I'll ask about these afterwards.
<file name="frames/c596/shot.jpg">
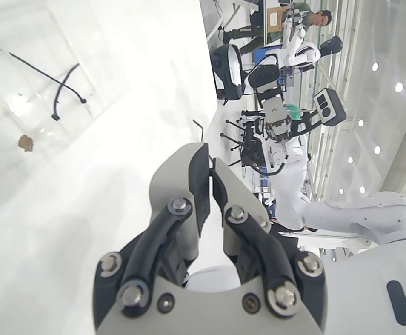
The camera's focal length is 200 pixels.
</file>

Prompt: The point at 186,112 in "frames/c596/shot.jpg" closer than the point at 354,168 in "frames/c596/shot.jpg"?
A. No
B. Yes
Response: B.

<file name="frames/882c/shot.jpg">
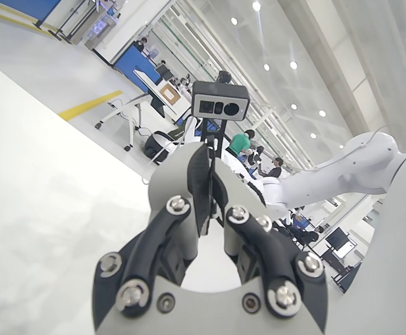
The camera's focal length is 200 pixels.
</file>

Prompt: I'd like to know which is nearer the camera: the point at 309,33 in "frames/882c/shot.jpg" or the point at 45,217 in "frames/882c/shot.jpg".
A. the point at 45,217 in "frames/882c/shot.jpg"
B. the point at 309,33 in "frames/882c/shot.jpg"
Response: A.

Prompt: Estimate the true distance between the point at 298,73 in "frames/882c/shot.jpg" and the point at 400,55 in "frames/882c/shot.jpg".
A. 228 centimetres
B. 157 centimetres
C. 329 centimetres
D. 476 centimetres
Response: A.

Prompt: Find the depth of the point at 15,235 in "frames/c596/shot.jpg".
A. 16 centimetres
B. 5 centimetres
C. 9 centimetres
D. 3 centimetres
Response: A.

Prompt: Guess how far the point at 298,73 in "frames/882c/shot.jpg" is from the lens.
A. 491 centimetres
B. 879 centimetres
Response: A.

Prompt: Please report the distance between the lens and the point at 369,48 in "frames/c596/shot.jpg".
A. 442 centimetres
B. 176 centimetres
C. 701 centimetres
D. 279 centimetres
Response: A.

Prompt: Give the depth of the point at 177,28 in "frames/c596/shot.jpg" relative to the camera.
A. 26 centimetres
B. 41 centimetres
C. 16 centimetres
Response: B.

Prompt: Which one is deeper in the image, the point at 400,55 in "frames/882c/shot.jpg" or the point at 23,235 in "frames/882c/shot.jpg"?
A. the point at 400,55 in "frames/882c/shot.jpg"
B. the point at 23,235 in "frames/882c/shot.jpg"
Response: A.

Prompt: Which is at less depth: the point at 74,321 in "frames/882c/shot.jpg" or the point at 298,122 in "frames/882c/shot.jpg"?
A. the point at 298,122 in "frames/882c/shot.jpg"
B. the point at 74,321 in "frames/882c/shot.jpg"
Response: B.

